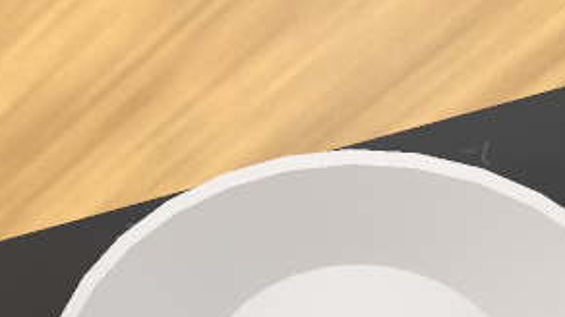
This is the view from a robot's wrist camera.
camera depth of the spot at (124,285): 15 cm
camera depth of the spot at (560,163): 15 cm
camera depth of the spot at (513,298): 15 cm
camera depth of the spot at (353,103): 16 cm
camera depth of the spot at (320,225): 15 cm
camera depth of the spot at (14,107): 17 cm
